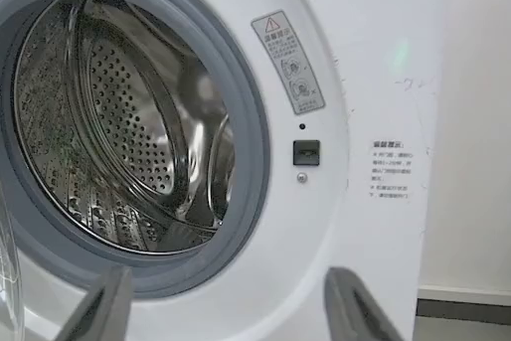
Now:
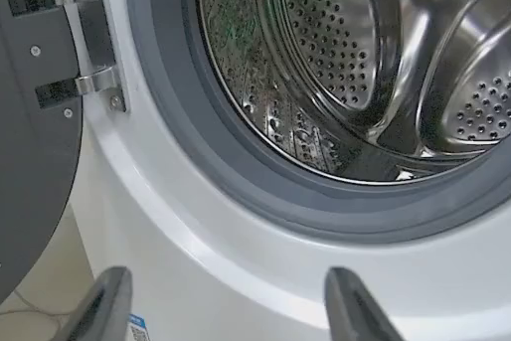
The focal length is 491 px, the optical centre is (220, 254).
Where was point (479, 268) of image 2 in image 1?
[230, 303]
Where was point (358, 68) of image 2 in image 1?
[161, 162]
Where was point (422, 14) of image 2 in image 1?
[198, 124]
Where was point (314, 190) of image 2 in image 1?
[119, 262]
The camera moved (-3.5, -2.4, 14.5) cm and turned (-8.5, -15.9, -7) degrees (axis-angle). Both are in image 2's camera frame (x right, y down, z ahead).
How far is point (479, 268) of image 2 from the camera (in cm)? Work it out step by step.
Match in image 1: (230, 303)
Lens distortion: small
Corrected for the turn = (230, 303) rotated by (8.5, 15.9, 7) degrees = (368, 240)
Shift in x = 368 − 479 = -111 px
Pixels from centre = 368 − 220 = 148 px
Depth = (focal length × move right − pixels from centre × move ahead) / shift = (491 × (-3.5) − 148 × 14.5) / (-111) = (-1718.5 − 2146) / (-111) = -3864.5 / (-111) = 34.8 cm
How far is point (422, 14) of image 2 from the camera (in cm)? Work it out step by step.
Match in image 1: (198, 124)
Lens distortion: small
Corrected for the turn = (198, 124) rotated by (8.5, 15.9, 7) degrees = (361, 43)
Shift in x = 361 − 422 = -61 px
Pixels from centre = 361 − 220 = 141 px
Depth = (focal length × move right − pixels from centre × move ahead) / shift = (491 × (-3.5) − 141 × 14.5) / (-61) = (-1718.5 − 2044.5) / (-61) = -3763 / (-61) = 61.7 cm
